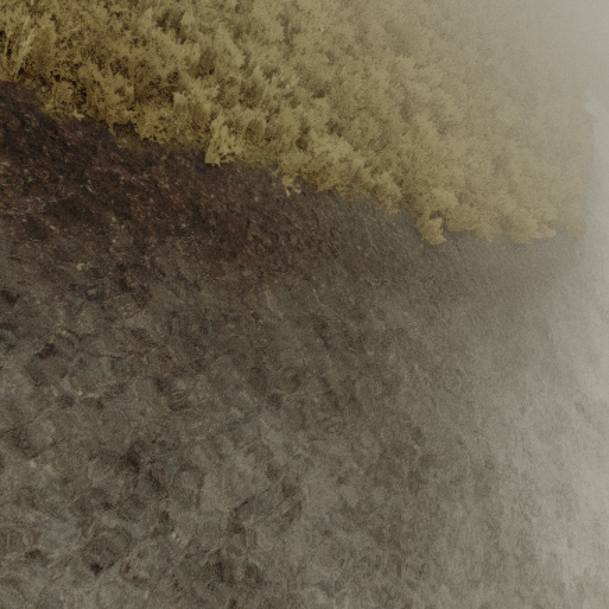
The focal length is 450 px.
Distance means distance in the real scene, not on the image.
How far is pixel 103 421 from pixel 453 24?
1503 cm

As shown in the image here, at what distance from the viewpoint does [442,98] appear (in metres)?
11.1

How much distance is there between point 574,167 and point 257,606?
1758 centimetres

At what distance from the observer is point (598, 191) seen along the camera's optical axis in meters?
19.9

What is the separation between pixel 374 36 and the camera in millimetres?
9316

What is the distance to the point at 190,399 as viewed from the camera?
13.8ft

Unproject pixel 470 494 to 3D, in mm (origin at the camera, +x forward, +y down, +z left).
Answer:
(5885, 2669, -2328)

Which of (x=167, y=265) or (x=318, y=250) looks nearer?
(x=167, y=265)

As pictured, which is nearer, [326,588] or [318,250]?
[326,588]

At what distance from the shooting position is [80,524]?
3.26 metres

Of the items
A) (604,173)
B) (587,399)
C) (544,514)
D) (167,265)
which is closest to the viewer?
(167,265)

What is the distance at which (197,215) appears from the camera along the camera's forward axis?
5284 mm

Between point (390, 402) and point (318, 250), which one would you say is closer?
point (390, 402)

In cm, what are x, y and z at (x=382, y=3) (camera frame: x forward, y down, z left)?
(1119, -699, -187)

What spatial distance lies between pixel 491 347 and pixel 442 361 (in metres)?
1.69

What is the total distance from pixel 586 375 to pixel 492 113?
7920mm

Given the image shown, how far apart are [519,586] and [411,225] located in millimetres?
5955

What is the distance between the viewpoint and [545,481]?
7.16m

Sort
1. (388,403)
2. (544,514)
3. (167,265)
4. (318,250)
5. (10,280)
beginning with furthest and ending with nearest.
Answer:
(544,514) > (318,250) > (388,403) > (167,265) > (10,280)

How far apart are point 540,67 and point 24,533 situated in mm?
24516

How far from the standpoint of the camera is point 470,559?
17.5ft

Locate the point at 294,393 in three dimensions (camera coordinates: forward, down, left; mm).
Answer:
(4935, 1019, 103)

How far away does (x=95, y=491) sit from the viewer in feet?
11.2
